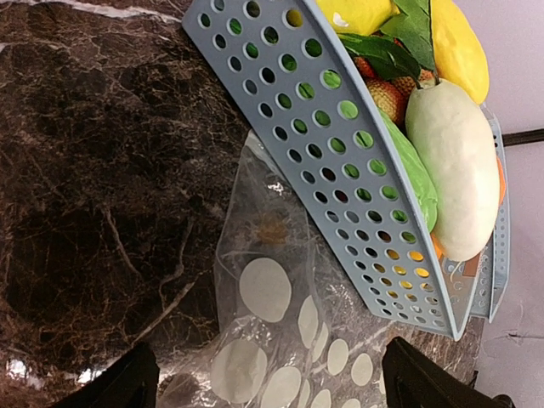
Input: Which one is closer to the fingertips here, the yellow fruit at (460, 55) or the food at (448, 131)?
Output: The food.
